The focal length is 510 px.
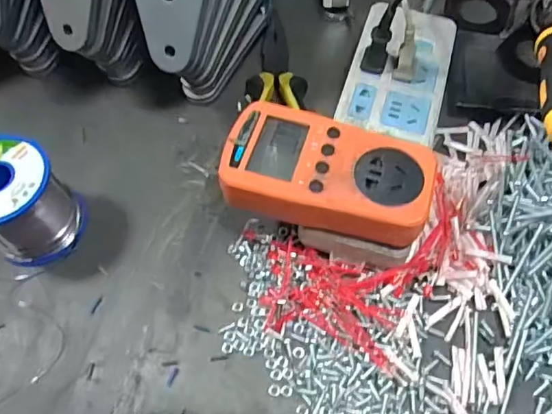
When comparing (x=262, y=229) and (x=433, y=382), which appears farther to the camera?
(x=262, y=229)

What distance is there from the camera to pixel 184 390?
0.322 metres

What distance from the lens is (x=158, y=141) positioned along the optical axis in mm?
423

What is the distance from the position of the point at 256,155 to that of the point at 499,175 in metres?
0.190

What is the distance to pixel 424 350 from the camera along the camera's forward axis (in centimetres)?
31.8

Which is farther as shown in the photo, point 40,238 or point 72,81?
point 72,81

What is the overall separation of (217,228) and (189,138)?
0.090m

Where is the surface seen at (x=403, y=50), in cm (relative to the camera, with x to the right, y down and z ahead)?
(9.6, -11.8, 37.6)

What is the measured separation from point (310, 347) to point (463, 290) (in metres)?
0.110

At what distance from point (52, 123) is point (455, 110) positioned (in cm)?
33.2

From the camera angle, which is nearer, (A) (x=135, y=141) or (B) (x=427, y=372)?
(B) (x=427, y=372)

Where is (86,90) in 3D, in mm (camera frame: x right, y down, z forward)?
(-162, -100, 459)

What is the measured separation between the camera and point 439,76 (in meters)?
0.393

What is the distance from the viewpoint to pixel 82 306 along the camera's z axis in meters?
0.358

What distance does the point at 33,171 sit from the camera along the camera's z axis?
1.122 feet

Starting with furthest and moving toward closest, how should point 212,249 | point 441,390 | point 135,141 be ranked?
1. point 135,141
2. point 212,249
3. point 441,390

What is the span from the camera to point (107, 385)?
0.328 metres

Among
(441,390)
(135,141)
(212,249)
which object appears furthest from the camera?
(135,141)

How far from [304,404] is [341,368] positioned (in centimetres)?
3.1

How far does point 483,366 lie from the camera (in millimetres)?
308

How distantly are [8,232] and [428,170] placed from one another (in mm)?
279

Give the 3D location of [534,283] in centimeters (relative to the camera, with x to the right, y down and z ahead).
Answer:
(17.4, 5.2, 32.7)

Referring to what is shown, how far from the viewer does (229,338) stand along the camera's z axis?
334 millimetres
